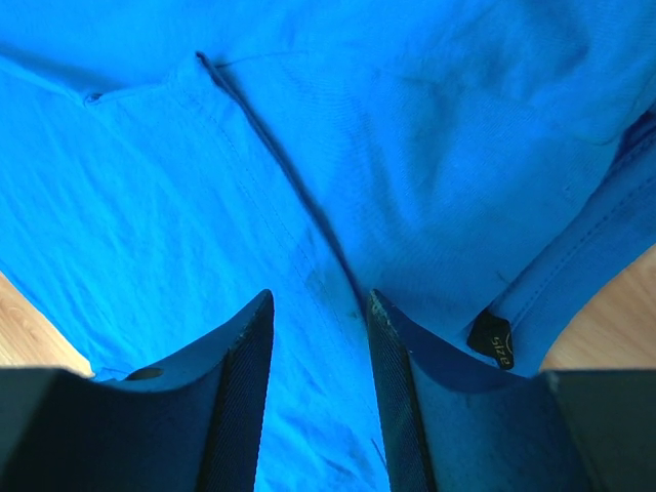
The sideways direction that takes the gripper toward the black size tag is right.
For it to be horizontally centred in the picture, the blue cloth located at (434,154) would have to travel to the left.
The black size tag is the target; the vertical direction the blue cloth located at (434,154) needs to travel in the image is down.
